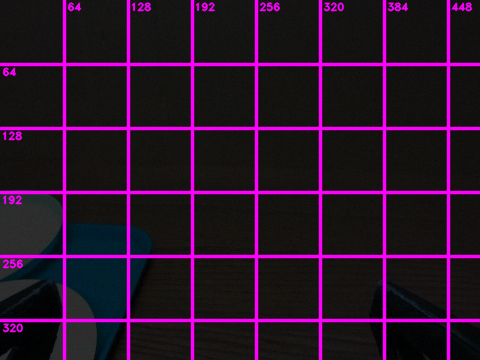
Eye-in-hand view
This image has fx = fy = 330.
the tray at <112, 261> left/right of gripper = left
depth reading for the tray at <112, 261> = 14.9 inches
